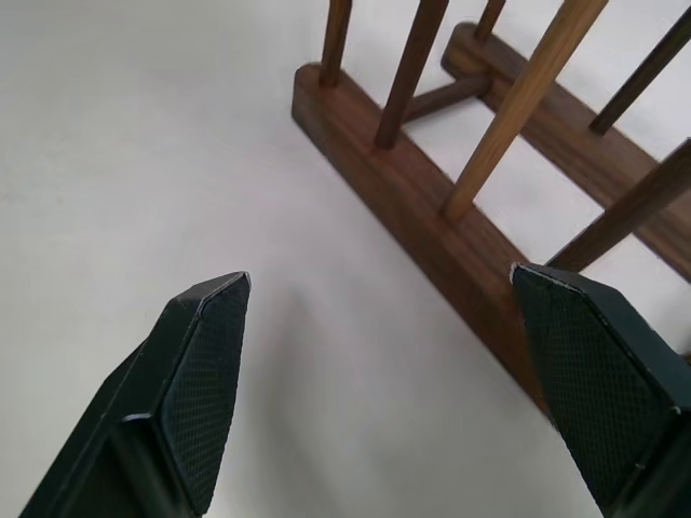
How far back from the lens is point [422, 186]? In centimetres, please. 15.5 cm
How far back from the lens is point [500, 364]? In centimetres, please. 14.2 cm
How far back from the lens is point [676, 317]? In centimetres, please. 16.5 cm
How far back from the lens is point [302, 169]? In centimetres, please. 17.6 cm
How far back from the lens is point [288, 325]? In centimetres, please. 13.5 cm
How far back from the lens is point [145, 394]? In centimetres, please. 5.9 cm
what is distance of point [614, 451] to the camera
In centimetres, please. 6.6 cm
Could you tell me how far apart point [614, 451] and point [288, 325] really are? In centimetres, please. 9.2 cm
